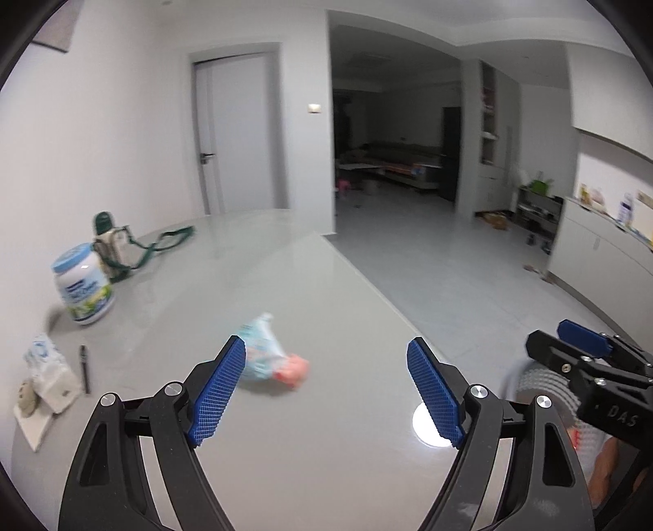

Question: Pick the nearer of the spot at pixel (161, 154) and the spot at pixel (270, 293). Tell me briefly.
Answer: That's the spot at pixel (270, 293).

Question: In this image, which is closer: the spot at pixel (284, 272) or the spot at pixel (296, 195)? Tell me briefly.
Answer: Closer: the spot at pixel (284, 272)

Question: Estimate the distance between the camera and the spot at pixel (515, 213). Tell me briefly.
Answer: I'd say 122.4 inches.

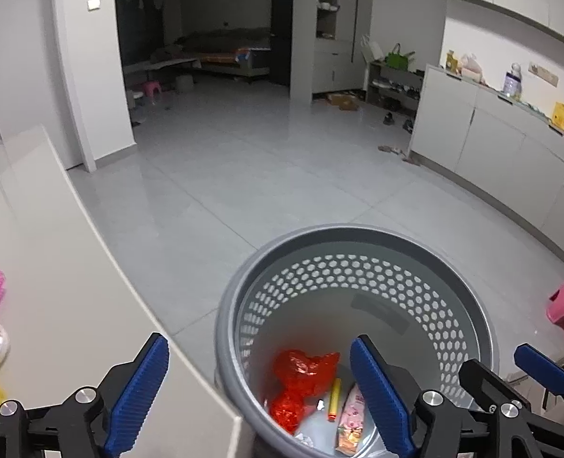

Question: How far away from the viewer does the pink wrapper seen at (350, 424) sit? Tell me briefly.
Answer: Somewhere near 14.2 inches.

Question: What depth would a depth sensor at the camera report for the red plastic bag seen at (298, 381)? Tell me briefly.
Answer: Maybe 14.3 inches.

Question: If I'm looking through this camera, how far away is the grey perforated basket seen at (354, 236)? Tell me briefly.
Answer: Maybe 13.0 inches.

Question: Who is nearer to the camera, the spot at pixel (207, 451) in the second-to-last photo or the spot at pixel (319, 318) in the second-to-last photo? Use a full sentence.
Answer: The spot at pixel (207, 451) in the second-to-last photo is the nearer one.

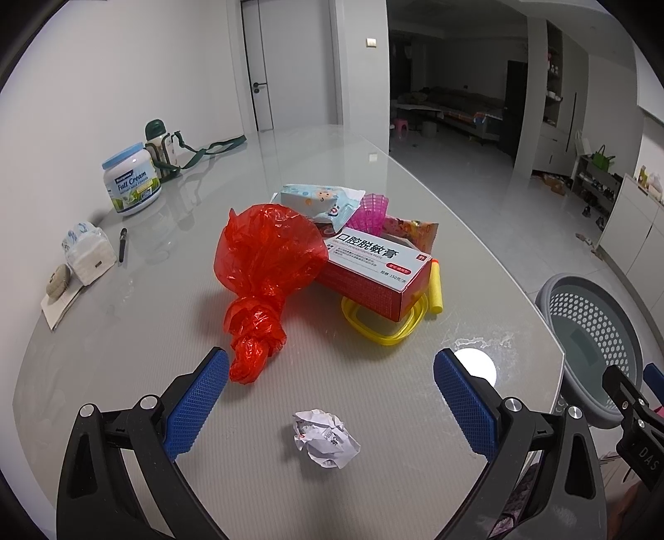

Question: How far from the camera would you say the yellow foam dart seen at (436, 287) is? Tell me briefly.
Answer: Approximately 9.6 inches.

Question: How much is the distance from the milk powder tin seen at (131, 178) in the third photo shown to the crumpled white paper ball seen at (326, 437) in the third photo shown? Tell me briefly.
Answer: 25.5 inches

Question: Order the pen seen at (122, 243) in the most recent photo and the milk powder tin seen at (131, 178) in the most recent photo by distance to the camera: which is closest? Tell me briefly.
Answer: That's the pen.

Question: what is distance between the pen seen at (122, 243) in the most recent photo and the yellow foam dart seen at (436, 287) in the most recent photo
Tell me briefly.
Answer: Around 21.2 inches.

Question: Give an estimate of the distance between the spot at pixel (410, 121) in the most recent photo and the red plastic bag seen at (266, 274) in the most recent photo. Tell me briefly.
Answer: My estimate is 197.1 inches.

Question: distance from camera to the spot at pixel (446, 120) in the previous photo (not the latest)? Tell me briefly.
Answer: It's 73.5 inches away.

